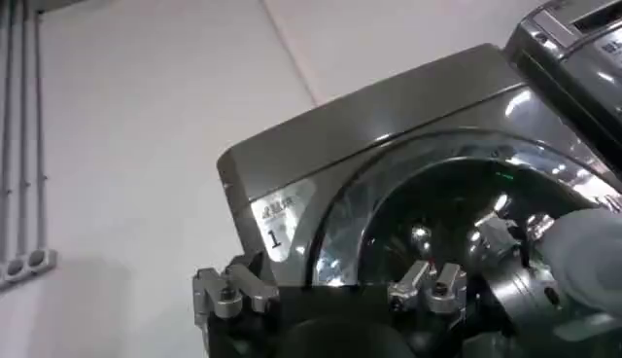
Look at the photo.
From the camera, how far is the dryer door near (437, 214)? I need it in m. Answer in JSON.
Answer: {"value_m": 0.57}
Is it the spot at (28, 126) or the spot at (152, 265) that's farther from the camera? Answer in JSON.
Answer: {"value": "spot at (28, 126)"}
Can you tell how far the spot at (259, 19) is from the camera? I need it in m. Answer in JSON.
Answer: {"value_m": 1.93}
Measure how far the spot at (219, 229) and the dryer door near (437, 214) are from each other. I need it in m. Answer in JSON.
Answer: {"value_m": 0.99}
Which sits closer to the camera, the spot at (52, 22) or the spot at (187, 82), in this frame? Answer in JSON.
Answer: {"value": "spot at (187, 82)"}
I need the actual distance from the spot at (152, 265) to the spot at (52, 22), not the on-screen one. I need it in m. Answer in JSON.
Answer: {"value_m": 1.86}
